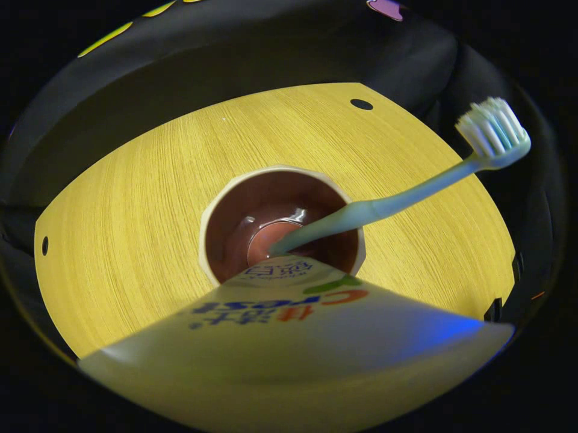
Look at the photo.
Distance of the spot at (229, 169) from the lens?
33.5cm

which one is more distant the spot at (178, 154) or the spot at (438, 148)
the spot at (438, 148)

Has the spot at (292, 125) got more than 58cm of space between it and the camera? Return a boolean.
false

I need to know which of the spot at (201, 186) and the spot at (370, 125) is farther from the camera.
the spot at (370, 125)

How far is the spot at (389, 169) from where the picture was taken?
36.3cm

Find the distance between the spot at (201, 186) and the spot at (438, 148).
63.4cm

